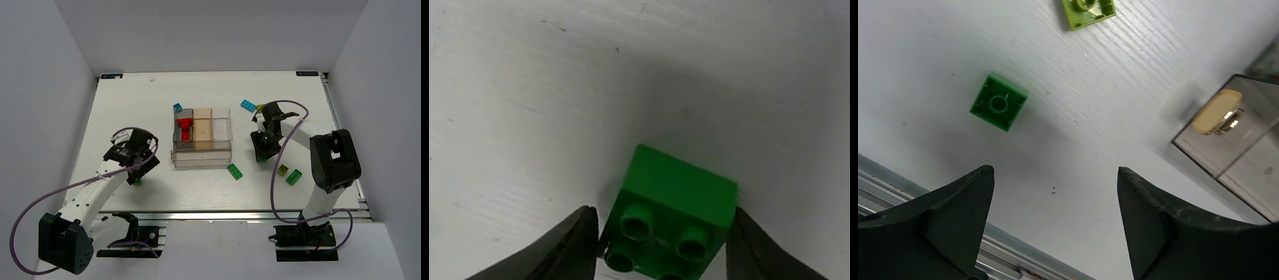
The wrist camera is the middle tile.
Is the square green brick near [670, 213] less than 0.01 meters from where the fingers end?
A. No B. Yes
A.
